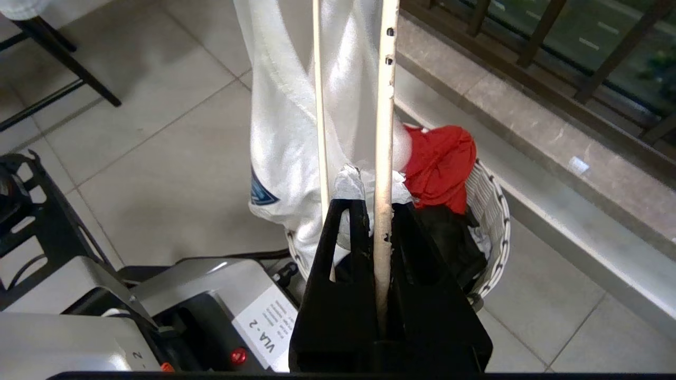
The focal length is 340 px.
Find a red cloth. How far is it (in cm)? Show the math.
Position in the image: (440, 167)
Edge pixels: (439, 203), (441, 127)
Apparent size = √((441 - 439)² + (203 - 127)²) = 76 px
Actual size ≈ 13.1 cm
Depth = focal length × actual size / apparent size = 340 × 13.1 / 76 = 58.6 cm
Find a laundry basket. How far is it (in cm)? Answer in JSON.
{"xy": [487, 201], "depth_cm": 60.9}
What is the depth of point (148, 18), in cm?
137.5
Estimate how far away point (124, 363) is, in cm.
35.3
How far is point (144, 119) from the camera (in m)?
1.197
